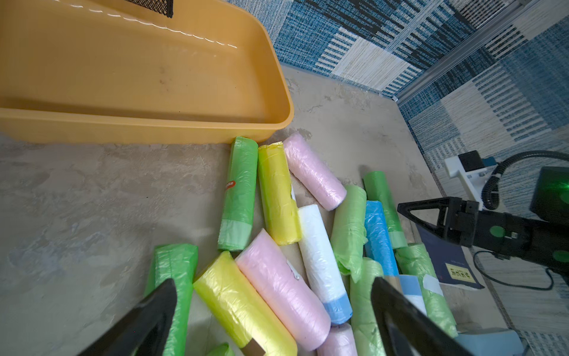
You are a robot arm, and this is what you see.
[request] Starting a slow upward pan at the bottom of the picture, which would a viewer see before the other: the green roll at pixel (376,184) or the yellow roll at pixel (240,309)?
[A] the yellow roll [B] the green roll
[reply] [A]
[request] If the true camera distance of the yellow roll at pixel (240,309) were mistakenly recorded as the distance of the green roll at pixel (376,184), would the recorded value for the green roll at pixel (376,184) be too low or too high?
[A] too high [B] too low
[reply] [B]
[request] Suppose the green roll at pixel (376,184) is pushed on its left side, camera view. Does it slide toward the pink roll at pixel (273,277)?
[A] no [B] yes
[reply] [A]
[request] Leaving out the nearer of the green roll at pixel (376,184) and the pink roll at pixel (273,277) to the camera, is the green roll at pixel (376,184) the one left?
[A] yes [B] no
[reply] [A]
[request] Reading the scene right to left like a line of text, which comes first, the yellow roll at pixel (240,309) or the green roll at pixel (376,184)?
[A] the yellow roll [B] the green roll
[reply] [B]
